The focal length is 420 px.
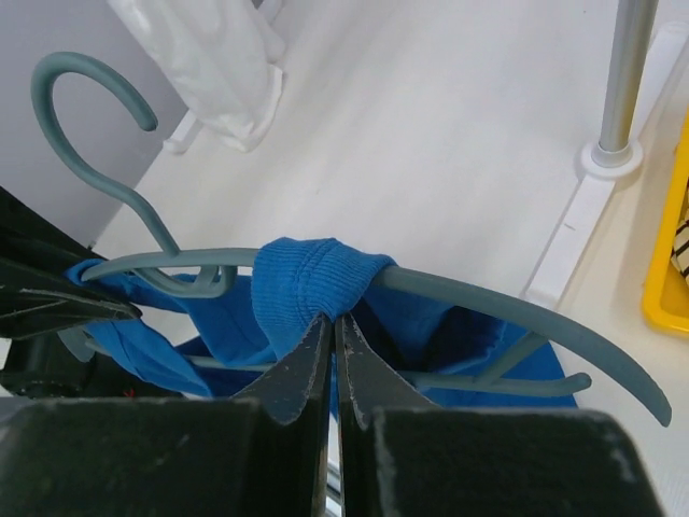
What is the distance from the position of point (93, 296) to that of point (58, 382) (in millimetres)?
278

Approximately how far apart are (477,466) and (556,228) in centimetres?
46.5

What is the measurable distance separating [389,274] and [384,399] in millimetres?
72

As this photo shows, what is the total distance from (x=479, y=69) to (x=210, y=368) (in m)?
0.514

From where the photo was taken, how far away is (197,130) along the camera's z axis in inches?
28.64

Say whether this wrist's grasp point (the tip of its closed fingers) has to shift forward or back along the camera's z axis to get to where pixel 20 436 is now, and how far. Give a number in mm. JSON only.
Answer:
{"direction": "back", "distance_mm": 116}

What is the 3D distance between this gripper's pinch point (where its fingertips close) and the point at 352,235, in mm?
386

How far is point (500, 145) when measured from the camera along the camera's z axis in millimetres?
507

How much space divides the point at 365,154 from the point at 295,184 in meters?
0.108

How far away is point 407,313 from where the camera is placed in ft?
0.576

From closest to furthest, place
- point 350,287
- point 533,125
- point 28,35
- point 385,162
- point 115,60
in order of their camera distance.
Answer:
point 350,287 < point 533,125 < point 385,162 < point 28,35 < point 115,60

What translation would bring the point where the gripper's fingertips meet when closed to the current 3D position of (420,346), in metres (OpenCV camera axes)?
(0.037, 0.017, 0.037)

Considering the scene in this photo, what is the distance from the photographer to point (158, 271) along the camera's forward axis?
0.695ft

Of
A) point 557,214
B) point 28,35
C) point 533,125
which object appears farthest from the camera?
point 28,35

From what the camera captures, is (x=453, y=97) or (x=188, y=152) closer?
(x=453, y=97)

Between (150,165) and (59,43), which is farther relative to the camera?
(150,165)

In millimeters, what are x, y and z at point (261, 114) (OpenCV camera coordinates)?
(-131, -232, 662)

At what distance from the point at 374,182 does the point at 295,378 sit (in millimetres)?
484

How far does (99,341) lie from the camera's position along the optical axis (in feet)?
0.936

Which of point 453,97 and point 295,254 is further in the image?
point 453,97

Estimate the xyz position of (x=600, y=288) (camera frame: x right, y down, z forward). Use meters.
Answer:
(0.247, 0.025, 0.404)

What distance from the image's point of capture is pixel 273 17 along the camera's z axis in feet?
2.589

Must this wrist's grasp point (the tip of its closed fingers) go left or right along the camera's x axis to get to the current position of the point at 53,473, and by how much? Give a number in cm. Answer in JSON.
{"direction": "left", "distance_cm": 1.8}

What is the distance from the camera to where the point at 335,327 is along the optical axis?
12.8 cm

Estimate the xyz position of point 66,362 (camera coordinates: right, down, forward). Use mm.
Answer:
(-298, 107, 447)

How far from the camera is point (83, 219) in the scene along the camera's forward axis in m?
0.750

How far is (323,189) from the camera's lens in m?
0.578
